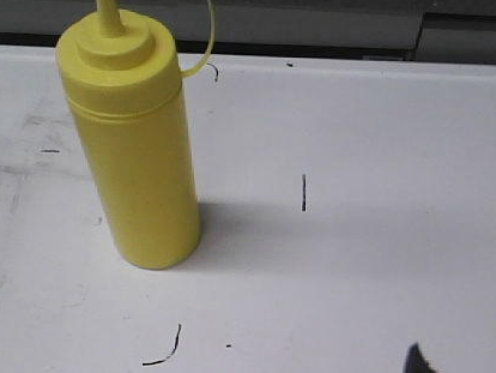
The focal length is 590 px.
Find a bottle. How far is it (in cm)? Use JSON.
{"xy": [118, 55], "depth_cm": 28.5}
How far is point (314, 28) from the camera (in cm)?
54.0
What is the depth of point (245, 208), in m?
0.45
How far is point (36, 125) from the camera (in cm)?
49.8
